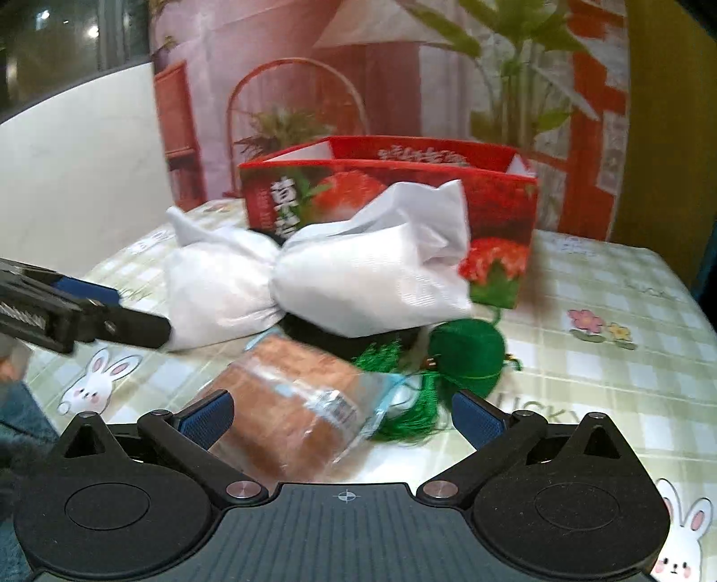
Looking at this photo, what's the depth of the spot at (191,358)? About 28 cm
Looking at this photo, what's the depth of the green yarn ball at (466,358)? About 20 cm
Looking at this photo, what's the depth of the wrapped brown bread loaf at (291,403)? About 19 cm
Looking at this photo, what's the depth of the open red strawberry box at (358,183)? About 30 cm
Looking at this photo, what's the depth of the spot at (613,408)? About 19 cm
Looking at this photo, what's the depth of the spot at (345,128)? About 64 cm
